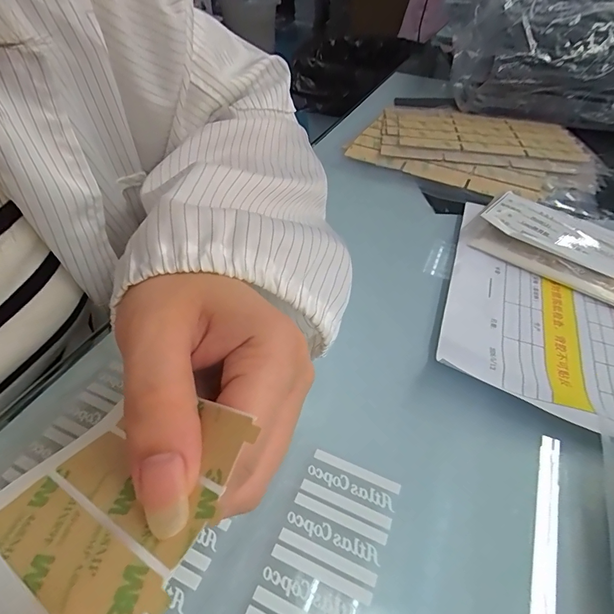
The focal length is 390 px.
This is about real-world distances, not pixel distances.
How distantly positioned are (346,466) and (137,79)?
0.24 meters

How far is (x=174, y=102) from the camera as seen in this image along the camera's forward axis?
0.25 meters

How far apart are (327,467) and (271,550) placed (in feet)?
0.13

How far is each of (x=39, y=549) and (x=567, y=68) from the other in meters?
0.55

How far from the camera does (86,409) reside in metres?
0.20

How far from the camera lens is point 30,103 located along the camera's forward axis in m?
0.18

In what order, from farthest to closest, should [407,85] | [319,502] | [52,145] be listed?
[407,85] → [52,145] → [319,502]

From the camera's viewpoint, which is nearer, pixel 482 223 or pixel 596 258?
pixel 596 258

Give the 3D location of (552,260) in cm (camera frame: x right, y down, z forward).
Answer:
(17.3, -3.3, 27.7)

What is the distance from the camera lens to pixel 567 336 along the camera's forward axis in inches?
9.49

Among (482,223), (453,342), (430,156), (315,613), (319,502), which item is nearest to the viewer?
(315,613)

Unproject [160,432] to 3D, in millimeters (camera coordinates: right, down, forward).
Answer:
(-40, 35, 108)

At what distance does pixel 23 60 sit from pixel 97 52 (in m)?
0.05

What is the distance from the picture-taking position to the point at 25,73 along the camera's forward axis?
0.17 metres

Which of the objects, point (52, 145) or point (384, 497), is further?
point (52, 145)

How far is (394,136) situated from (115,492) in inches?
15.60

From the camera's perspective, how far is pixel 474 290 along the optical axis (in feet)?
0.88

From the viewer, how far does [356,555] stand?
0.16m

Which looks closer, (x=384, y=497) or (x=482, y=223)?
(x=384, y=497)

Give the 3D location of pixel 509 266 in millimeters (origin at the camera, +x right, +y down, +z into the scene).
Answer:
(149, -30, 287)

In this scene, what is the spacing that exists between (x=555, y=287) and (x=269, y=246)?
0.22 meters

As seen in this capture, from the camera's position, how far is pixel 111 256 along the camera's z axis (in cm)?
25.1

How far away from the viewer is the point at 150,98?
9.45 inches
